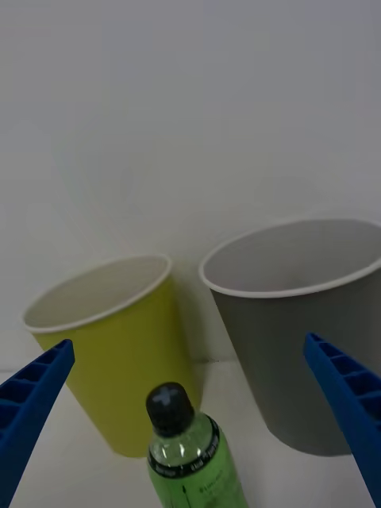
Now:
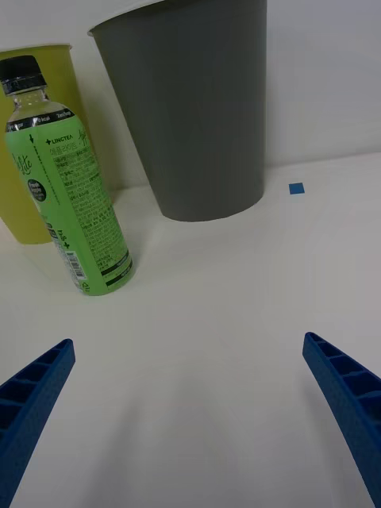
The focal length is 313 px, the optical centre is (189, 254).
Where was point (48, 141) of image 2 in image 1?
[201, 490]
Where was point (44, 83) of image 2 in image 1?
[192, 415]
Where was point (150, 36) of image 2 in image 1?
[280, 314]
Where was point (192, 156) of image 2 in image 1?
[315, 401]
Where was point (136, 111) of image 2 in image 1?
[251, 354]
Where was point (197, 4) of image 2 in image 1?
[335, 292]
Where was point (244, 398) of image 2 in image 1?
out of view
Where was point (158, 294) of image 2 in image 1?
out of view
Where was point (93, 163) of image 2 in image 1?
[235, 475]
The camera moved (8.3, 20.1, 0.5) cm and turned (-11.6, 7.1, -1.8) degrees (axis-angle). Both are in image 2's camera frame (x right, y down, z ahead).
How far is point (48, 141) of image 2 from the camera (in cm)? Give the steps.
In image 1: (201, 490)
Lens distortion: small
Corrected for the turn = (201, 490) rotated by (11.6, -7.1, 1.8) degrees = (157, 403)
Disparity in y = 403 − 141 = 262 px
Pixels from centre = 403 − 254 = 149 px
Depth = (focal length × move down − pixels from centre × move ahead) ÷ disparity = (313 × 20.1 − 149 × 0.5) ÷ 262 = (6291.3 − 74.5) ÷ 262 = 6216.8 ÷ 262 = 23.7 cm
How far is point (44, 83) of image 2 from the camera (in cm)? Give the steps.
In image 1: (192, 415)
Lens distortion: small
Corrected for the turn = (192, 415) rotated by (11.6, -7.1, 1.8) degrees = (150, 342)
Disparity in y = 342 − 83 = 259 px
Pixels from centre = 342 − 254 = 88 px
Depth = (focal length × move down − pixels from centre × move ahead) ÷ disparity = (313 × 20.1 − 88 × 0.5) ÷ 259 = (6291.3 − 44) ÷ 259 = 6247.3 ÷ 259 = 24.1 cm
